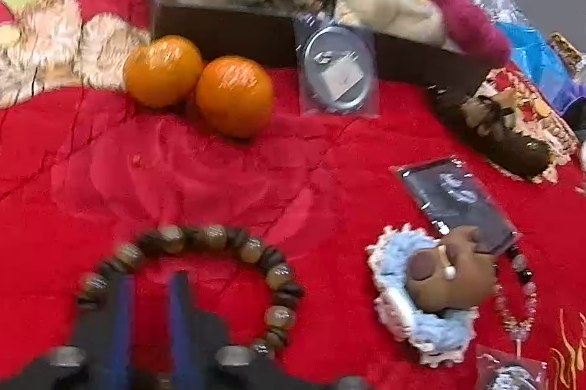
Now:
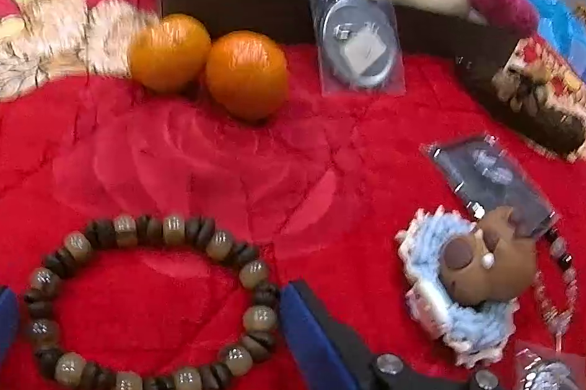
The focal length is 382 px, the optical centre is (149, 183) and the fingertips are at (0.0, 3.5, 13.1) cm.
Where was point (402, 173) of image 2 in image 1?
[373, 192]
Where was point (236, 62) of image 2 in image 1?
[227, 85]
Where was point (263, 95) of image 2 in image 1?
[250, 116]
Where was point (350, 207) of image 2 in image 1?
[325, 221]
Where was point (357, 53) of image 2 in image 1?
[336, 79]
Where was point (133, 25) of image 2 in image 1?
[125, 40]
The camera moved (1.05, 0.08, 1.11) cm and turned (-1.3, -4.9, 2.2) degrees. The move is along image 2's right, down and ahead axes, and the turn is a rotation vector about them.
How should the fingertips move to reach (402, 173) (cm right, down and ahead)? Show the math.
Match in image 1: (373, 192)
Lens distortion: too large to triangulate
Depth by eye ~ 14.7 cm
Right of the camera ~ 11.6 cm
Down from the camera ~ -0.5 cm
From the fingertips = (right, down, depth) - fingertips = (11.6, -0.5, 14.7) - (0.0, 3.5, 13.1) = (11.6, -4.0, 1.6) cm
Would closing now pinch that exact spot? no
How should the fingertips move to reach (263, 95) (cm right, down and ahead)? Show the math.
Match in image 1: (250, 116)
Lens distortion: too large to triangulate
Depth by eye ~ 15.2 cm
Right of the camera ~ 4.8 cm
Down from the camera ~ -3.7 cm
From the fingertips = (right, down, depth) - fingertips = (4.8, -3.7, 15.2) - (0.0, 3.5, 13.1) = (4.8, -7.2, 2.1) cm
Would closing now pinch that exact spot? no
